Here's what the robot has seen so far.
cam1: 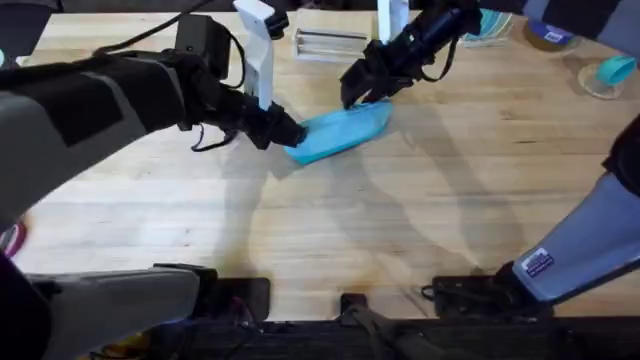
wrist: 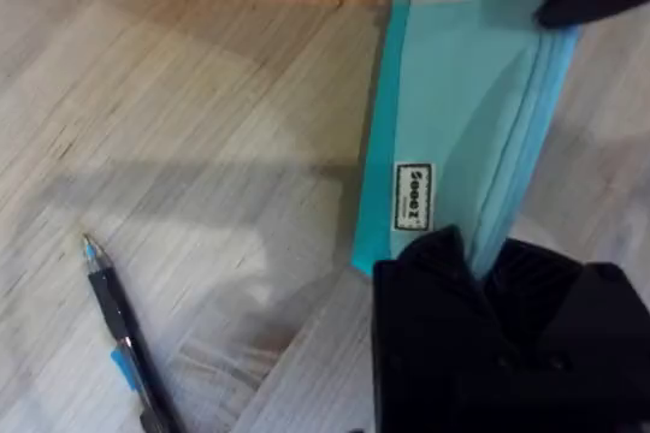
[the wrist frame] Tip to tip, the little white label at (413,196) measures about 1.2 in.
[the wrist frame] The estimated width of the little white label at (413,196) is 0.7 in.
